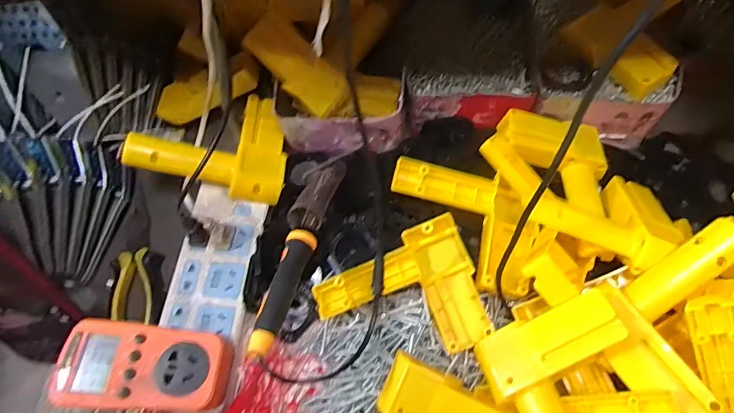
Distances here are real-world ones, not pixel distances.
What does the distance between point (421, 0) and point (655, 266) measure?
412 millimetres

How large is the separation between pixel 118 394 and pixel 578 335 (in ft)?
1.193

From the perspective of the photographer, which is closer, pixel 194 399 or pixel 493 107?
pixel 194 399

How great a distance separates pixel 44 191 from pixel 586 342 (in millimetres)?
473

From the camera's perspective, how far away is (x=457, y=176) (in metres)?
0.431

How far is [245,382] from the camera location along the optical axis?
16.24 inches

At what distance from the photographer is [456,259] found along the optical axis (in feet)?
1.377

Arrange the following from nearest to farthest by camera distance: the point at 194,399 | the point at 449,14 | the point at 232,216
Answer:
the point at 194,399
the point at 232,216
the point at 449,14

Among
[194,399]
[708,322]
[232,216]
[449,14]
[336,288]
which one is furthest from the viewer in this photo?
[449,14]

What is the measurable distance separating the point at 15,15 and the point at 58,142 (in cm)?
11.0

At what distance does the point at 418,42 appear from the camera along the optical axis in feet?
1.785

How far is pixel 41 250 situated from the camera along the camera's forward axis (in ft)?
1.462

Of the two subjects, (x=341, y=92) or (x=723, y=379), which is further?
(x=341, y=92)

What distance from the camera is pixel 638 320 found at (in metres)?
0.325

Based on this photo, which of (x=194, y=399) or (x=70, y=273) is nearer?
(x=194, y=399)

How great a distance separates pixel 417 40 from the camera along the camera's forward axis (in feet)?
1.789

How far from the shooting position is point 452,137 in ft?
1.503

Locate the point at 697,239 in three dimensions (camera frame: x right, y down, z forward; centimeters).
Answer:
(26.4, 2.6, 33.6)

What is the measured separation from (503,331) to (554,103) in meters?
0.237

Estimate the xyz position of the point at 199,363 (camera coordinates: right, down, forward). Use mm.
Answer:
(-135, 128, 378)

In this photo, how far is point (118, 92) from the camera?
49.7cm

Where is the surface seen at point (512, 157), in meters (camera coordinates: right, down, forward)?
(0.140, -0.047, 0.416)

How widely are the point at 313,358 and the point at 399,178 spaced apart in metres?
0.186
